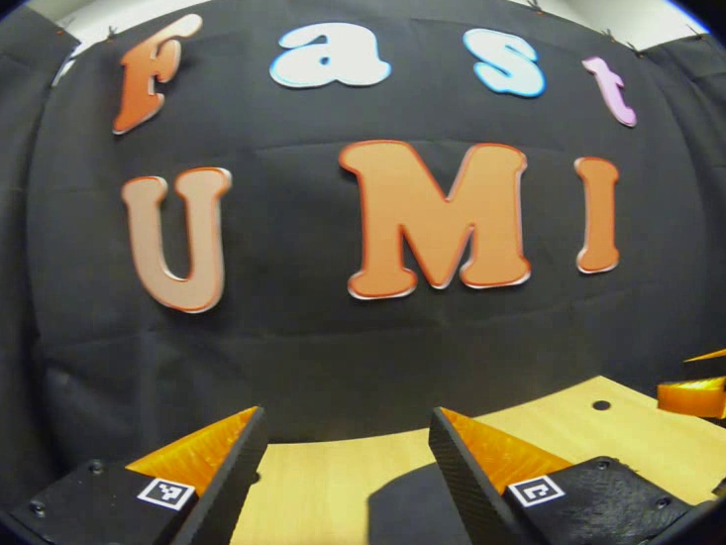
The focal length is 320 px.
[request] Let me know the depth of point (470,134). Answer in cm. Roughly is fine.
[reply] about 58cm
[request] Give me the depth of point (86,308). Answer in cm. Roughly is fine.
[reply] about 56cm
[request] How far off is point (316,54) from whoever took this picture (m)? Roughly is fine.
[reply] about 0.56m
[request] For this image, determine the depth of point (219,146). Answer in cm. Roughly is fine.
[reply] about 58cm
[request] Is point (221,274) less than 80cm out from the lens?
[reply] yes
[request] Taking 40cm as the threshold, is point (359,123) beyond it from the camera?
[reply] yes
